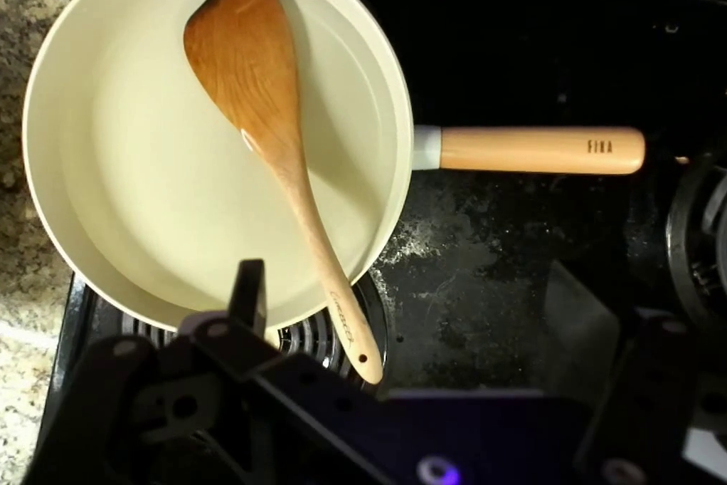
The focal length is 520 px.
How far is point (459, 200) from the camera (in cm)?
43.2
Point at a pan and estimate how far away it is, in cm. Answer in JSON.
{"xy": [158, 197], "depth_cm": 43.8}
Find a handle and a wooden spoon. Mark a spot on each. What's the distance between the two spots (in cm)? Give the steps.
Handle: pixel (602, 151), depth: about 36.2 cm
Wooden spoon: pixel (238, 42), depth: about 40.1 cm
Difference across the image: about 27.2 cm
Depth difference = 40.1 - 36.2 = 3.9 cm
Distance = sqrt(difference across the image^2 + depth difference^2) = sqrt(27.2^2 + 3.9^2) = 27.5 cm
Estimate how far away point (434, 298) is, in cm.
44.3
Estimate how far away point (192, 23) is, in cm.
41.3
